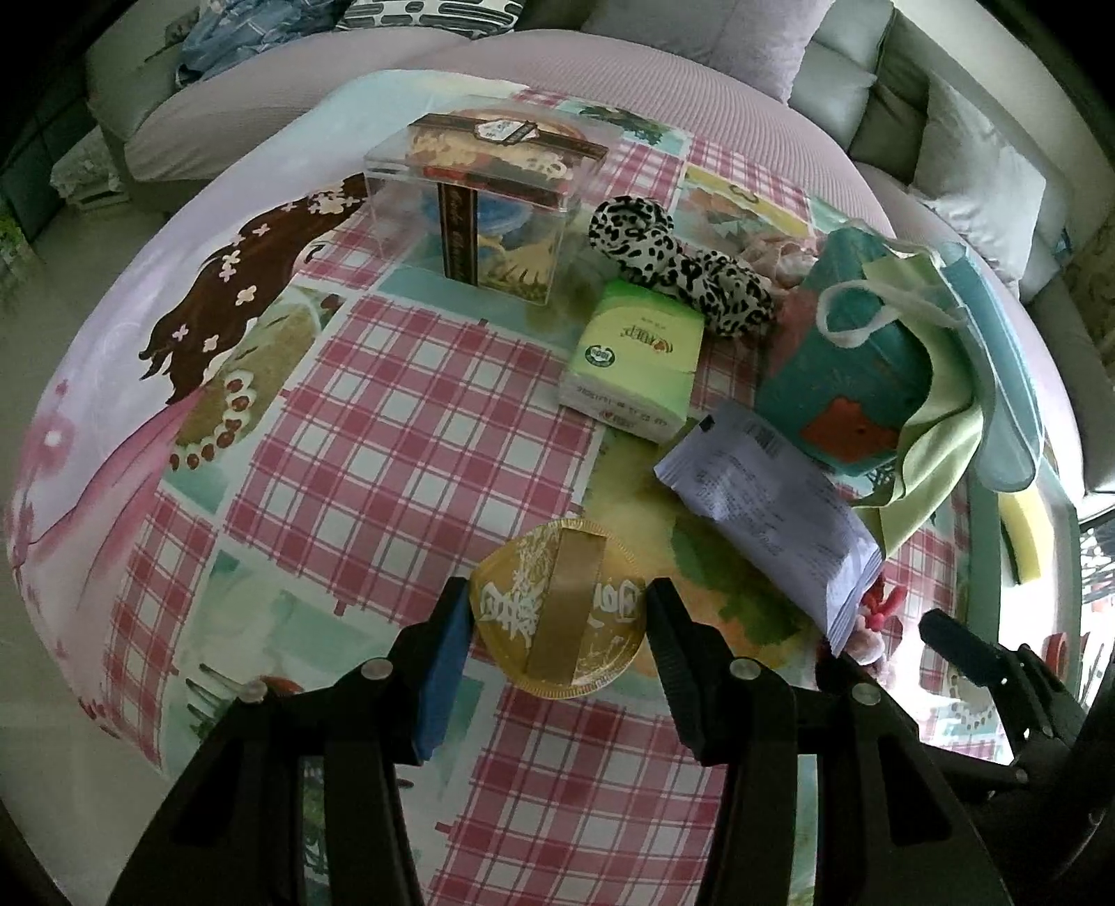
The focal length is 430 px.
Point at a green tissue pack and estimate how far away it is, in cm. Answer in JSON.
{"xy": [628, 375], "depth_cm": 14.7}
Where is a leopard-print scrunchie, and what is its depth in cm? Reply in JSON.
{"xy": [633, 231], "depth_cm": 16.9}
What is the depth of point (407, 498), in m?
0.144
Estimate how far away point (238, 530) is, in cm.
12.8
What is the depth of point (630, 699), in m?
0.131
